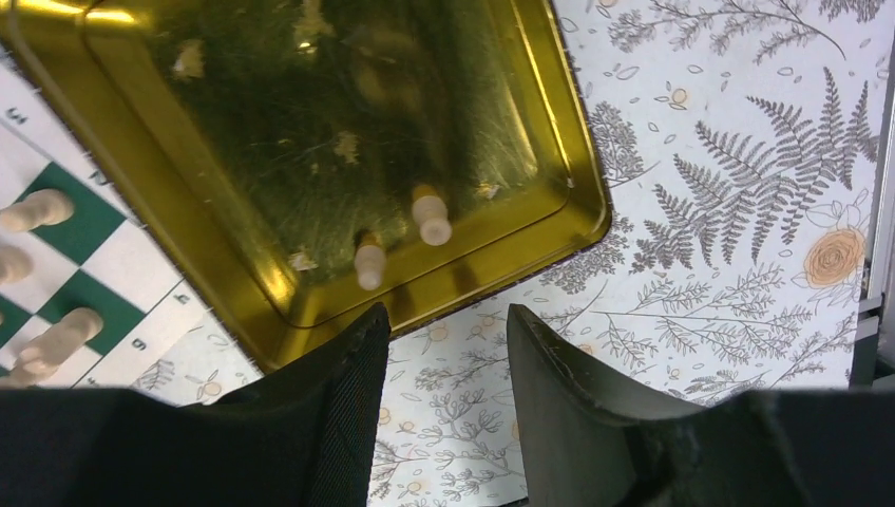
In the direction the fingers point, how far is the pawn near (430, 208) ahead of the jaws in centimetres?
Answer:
about 7.8 centimetres
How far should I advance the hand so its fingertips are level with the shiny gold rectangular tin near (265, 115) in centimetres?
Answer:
about 9.9 centimetres
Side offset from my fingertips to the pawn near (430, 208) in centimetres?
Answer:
left by 1.0 centimetres
